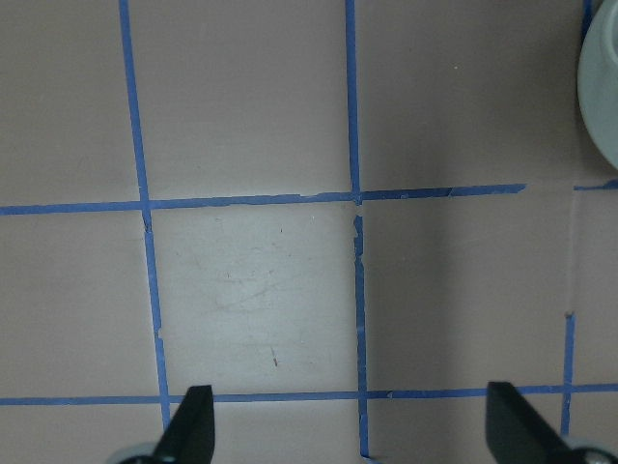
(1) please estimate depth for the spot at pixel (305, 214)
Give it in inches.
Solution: 19.9 in
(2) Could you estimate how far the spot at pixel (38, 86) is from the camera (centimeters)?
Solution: 49.3 cm
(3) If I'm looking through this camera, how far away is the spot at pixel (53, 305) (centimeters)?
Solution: 53.6 cm
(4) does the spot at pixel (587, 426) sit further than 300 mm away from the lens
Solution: yes
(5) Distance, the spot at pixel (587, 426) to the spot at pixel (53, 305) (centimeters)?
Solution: 65.8 cm
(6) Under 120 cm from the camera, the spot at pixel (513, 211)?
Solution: yes
